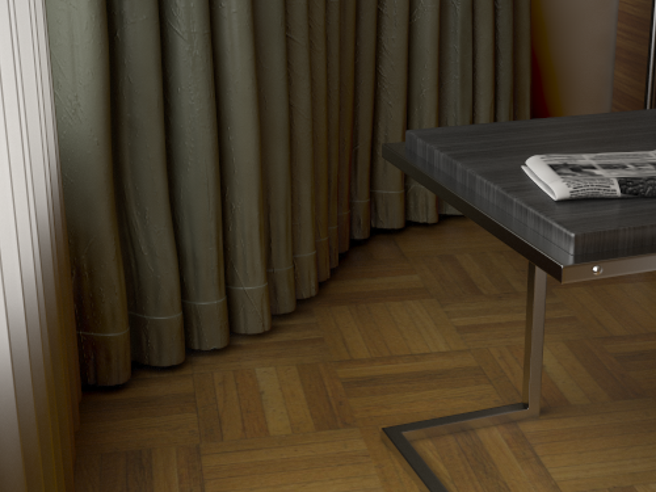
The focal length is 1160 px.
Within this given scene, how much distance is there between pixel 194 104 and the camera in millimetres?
2025

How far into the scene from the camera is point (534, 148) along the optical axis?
1582mm

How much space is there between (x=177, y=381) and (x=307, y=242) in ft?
1.42

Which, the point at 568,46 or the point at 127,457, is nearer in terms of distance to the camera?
the point at 127,457

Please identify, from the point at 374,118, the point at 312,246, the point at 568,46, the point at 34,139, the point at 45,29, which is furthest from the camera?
the point at 568,46

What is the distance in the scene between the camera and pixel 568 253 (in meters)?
1.26

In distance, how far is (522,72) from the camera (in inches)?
119

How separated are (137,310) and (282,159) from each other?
402mm

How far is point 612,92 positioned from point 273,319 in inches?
59.0

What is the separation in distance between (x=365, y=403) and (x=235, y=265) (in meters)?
0.38

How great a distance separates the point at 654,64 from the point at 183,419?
1.36 meters

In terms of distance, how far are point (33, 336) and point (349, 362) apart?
0.93 m

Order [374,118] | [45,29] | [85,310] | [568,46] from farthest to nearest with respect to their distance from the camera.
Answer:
[568,46] → [374,118] → [85,310] → [45,29]

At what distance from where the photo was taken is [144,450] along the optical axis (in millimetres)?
1864

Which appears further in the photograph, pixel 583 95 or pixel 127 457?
pixel 583 95

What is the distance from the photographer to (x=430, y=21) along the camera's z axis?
2689 millimetres

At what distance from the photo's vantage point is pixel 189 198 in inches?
82.0

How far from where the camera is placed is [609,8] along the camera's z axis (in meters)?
3.27

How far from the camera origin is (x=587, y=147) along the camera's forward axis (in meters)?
1.59

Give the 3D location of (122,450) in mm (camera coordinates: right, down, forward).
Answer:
(-324, 324, 1867)

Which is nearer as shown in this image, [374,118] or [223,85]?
[223,85]

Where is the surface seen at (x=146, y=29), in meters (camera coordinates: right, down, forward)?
(-0.30, -0.36, 1.92)

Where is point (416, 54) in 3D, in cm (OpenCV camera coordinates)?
(21, -45, 272)
